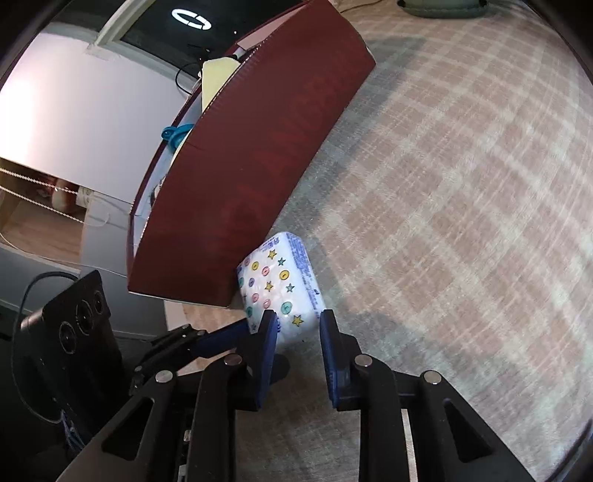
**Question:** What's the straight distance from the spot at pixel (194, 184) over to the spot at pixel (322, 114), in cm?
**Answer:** Somewhere around 12.3cm.

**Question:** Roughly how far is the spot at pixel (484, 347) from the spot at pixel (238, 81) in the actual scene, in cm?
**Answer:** Approximately 21.7cm.

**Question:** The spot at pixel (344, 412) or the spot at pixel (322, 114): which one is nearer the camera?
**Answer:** The spot at pixel (344, 412) is nearer the lens.

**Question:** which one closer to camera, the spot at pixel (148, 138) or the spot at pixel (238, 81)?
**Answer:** The spot at pixel (238, 81) is closer to the camera.

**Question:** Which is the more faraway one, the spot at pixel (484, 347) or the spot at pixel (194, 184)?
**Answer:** The farther one is the spot at pixel (194, 184).

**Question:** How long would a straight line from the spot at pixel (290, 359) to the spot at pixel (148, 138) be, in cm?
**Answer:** Around 51.0cm.

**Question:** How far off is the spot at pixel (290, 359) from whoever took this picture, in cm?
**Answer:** The spot at pixel (290, 359) sits about 15.6cm away.

